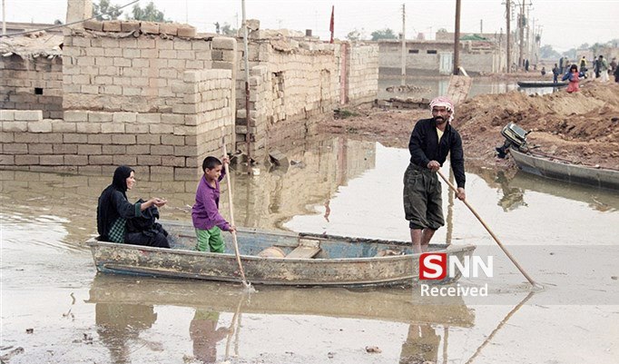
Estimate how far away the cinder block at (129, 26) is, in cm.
1859.4
